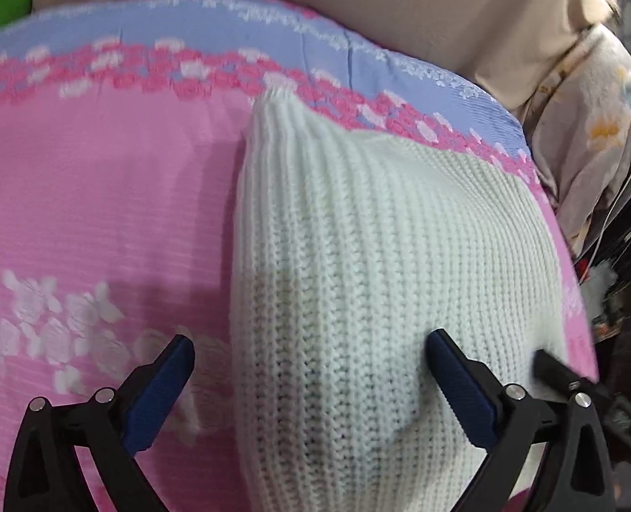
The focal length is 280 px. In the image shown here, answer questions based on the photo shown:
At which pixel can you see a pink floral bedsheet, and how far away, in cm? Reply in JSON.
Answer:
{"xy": [77, 209], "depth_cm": 11.7}

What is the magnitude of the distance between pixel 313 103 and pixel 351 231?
0.186 metres

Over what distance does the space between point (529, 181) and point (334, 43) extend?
42.8 cm

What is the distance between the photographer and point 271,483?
78 mm

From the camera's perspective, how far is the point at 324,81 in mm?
269

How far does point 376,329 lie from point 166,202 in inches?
5.06

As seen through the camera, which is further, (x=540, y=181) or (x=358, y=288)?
(x=540, y=181)

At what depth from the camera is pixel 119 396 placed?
0.060m

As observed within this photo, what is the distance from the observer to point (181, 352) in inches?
3.58

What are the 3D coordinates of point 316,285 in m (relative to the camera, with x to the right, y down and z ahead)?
(0.000, 0.011, 0.100)

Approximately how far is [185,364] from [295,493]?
64mm

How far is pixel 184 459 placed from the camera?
0.092m

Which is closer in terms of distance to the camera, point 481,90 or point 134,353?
point 134,353

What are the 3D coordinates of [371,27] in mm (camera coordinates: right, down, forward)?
(108, -420, 389)

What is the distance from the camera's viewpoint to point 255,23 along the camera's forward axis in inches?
10.88

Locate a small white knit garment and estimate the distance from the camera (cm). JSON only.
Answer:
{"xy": [377, 284], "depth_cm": 10.3}

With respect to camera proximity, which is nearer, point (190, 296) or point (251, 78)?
point (190, 296)

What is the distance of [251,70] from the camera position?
0.234 meters

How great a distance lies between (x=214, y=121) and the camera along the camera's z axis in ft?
0.603
